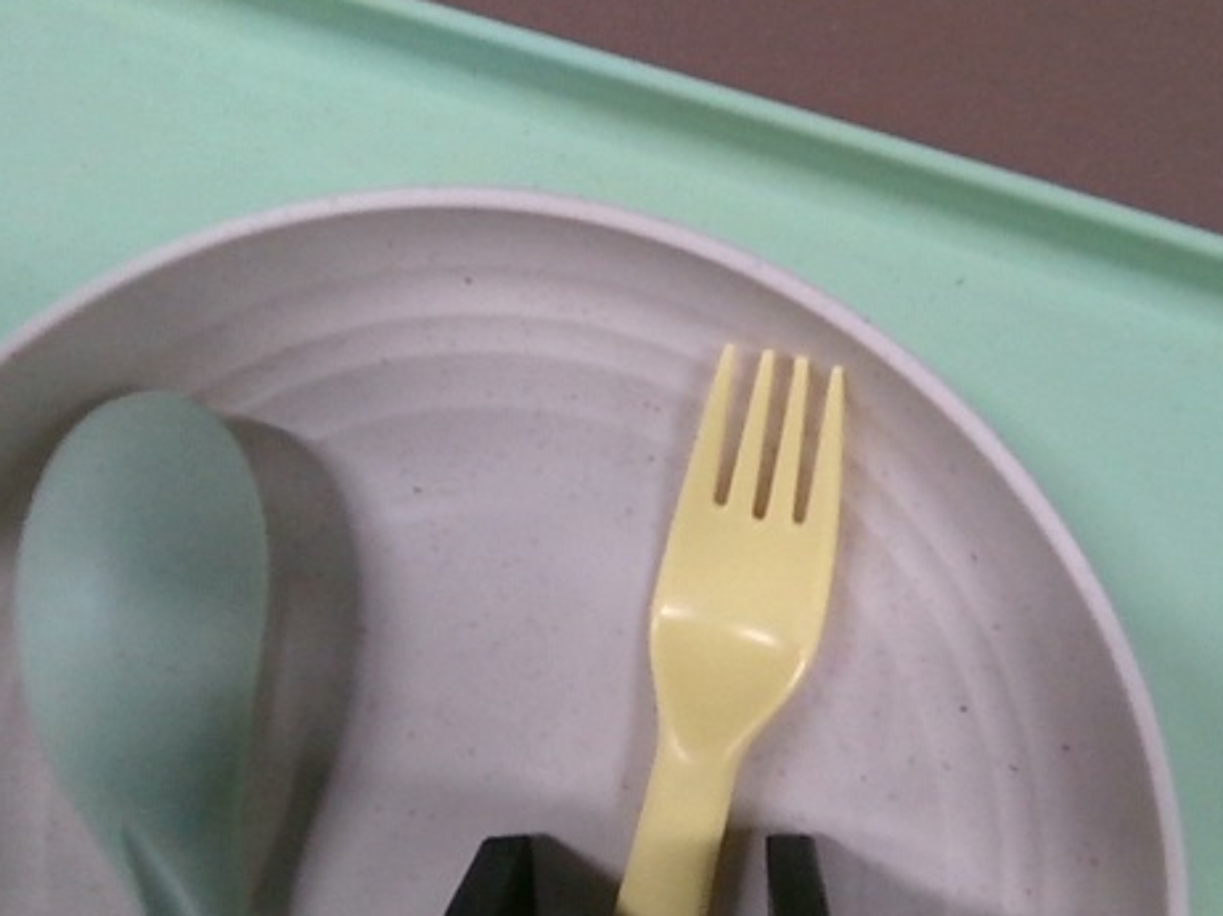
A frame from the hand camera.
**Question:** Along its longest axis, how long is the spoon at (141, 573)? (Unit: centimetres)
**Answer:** 7.0 cm or so.

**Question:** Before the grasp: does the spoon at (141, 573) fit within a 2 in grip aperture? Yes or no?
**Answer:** yes

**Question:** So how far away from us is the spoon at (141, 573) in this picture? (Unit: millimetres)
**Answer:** Close to 138 mm.

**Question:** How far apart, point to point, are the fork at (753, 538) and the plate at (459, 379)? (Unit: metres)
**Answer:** Around 0.052 m.

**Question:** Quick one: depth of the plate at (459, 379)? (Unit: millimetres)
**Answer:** Somewhere near 156 mm.

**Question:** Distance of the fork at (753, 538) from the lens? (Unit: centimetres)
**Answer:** The depth is 14.5 cm.

